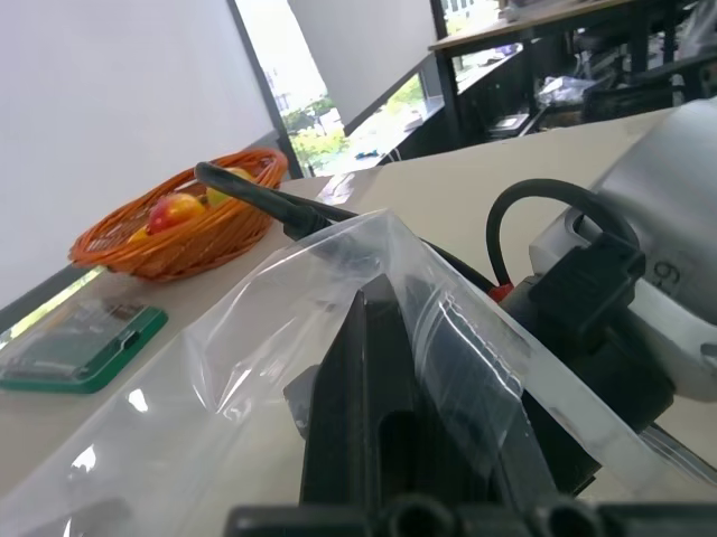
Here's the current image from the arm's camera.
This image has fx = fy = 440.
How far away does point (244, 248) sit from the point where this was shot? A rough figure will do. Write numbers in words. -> Forty-seven centimetres.
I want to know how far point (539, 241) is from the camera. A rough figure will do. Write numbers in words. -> Twelve centimetres.
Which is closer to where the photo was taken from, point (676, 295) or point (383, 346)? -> Point (383, 346).
